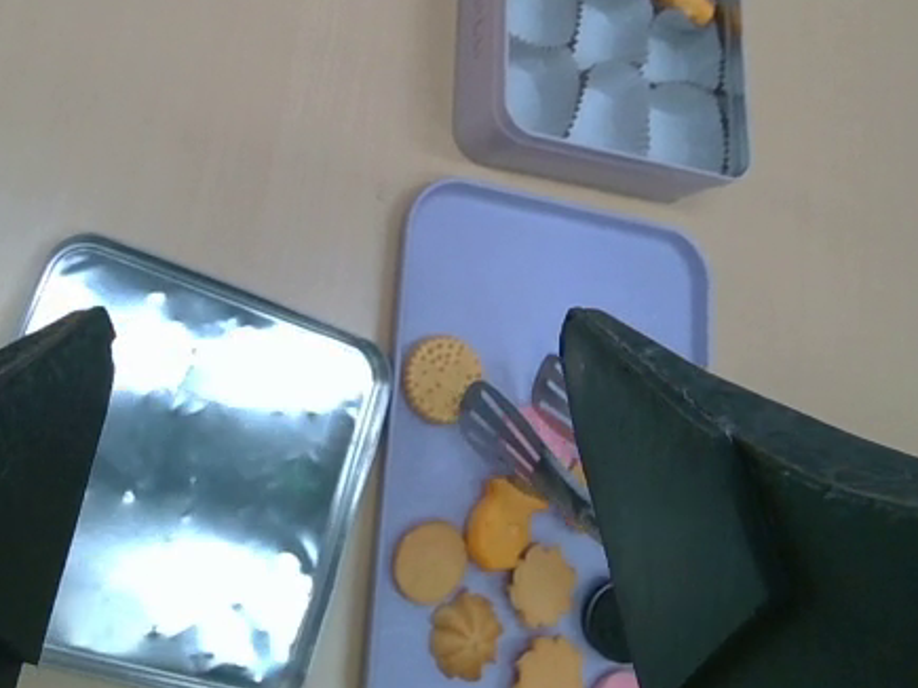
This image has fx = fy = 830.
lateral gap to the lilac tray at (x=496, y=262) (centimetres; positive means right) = 8.2
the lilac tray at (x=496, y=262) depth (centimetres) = 48.5
